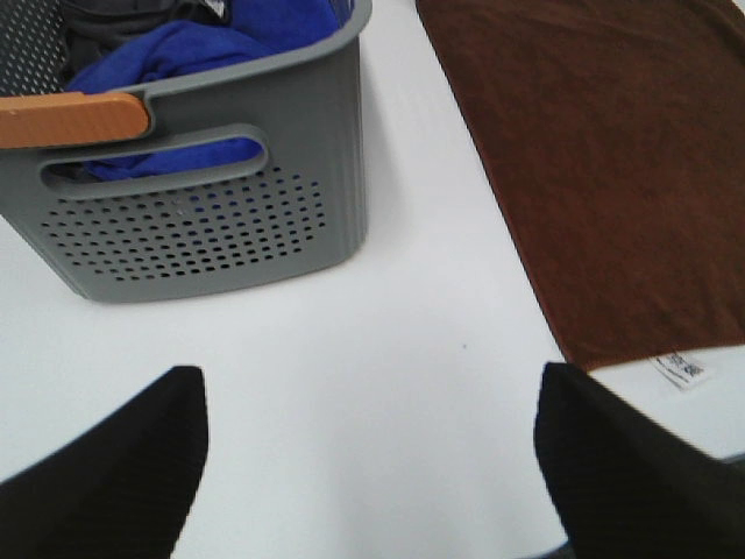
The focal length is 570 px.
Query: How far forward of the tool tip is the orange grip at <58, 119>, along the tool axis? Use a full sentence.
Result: The forward offset of the orange grip at <58, 119> from the gripper's fingertips along the approach axis is 0.176 meters.
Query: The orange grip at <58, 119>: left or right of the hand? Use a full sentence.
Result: In this image, the orange grip at <58, 119> sits on the gripper's left.
